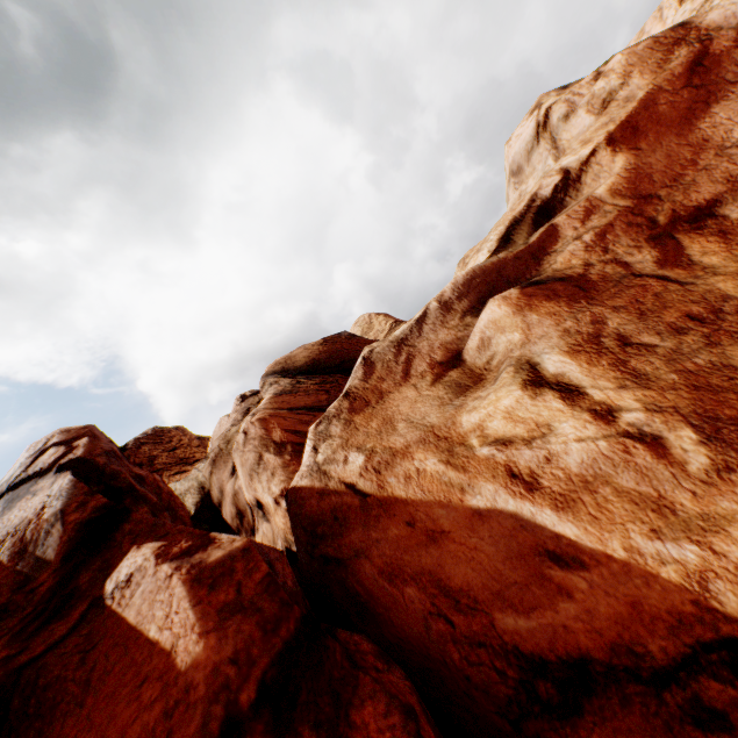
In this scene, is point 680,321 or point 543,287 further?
point 543,287

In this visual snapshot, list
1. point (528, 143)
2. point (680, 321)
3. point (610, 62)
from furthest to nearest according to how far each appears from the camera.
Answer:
1. point (528, 143)
2. point (610, 62)
3. point (680, 321)

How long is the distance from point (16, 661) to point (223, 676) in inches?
72.0

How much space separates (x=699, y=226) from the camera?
5.81m

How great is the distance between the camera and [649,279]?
225 inches

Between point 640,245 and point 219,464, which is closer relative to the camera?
point 640,245

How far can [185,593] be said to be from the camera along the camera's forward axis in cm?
315

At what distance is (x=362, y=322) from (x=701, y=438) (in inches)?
1988

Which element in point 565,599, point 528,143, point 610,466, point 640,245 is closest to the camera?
point 565,599

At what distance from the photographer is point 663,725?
10.3 ft

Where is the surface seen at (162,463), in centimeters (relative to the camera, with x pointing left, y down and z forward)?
(1959, 891, 3520)

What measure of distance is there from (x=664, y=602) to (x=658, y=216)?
5.62 meters

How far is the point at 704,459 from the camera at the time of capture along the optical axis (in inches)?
163

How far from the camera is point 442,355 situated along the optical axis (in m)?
7.10

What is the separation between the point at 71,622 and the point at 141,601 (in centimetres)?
76

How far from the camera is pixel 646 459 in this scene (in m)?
4.39

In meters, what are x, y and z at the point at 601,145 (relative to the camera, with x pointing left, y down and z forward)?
(-4.07, -3.91, 6.52)

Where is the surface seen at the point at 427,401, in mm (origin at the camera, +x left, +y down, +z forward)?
(-1056, 591, 6760)

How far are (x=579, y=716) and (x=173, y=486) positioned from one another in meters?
15.2

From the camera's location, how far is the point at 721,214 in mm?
5715

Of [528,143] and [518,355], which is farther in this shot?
[528,143]

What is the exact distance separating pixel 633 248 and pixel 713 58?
322 centimetres

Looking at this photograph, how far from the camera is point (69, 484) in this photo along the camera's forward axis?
4.95 m
